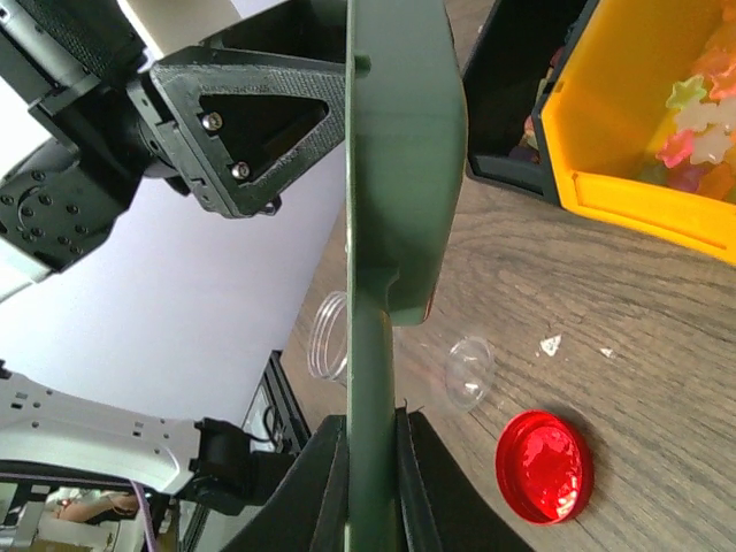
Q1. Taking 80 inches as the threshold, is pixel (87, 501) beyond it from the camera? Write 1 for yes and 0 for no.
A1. 0

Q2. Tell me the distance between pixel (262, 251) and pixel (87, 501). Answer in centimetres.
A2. 104 centimetres.

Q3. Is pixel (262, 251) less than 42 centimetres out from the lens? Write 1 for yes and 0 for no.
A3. 0

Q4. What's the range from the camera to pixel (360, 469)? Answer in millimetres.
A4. 72 millimetres.

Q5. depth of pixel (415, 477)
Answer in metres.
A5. 0.07 metres.

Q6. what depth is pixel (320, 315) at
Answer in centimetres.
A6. 33 centimetres.

